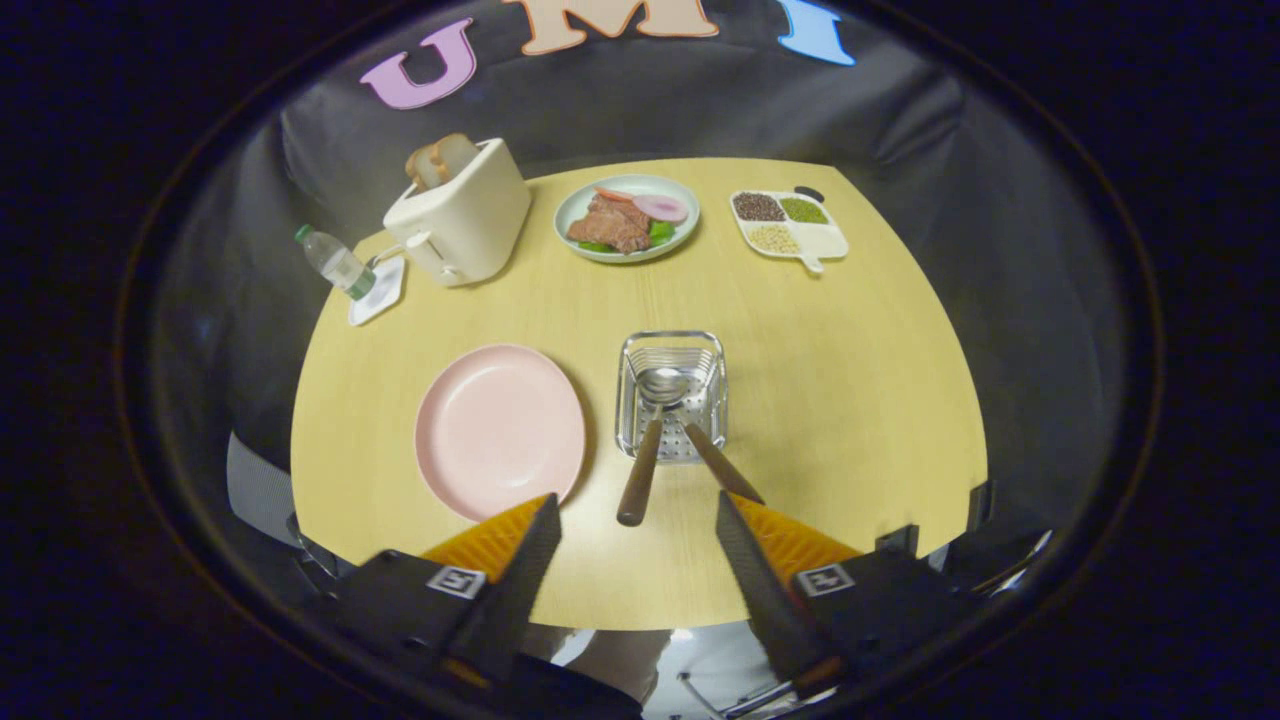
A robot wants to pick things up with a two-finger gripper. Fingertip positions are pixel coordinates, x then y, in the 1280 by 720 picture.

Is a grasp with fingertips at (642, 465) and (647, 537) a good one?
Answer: Yes

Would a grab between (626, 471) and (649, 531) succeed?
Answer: Yes

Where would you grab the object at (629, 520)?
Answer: [[606, 496], [670, 507]]

